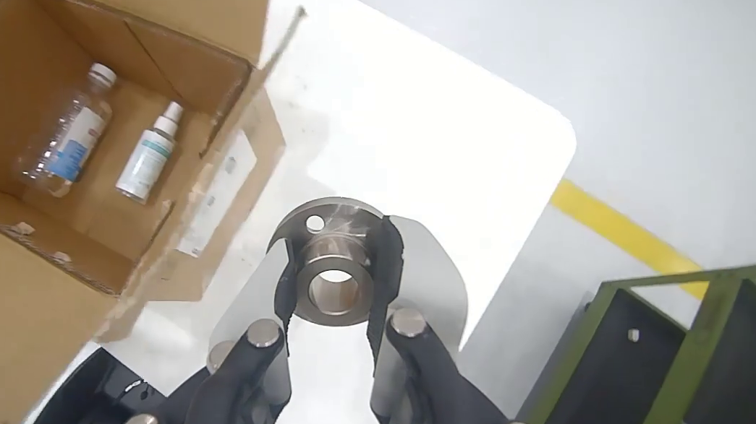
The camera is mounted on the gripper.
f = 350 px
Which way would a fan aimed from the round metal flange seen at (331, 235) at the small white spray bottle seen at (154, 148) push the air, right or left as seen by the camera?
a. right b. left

b

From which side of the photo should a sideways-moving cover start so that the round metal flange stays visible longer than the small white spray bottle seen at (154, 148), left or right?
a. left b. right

a

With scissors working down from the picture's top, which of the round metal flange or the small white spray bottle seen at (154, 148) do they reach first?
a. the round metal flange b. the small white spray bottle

b

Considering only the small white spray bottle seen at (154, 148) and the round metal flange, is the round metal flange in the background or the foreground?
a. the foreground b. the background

a

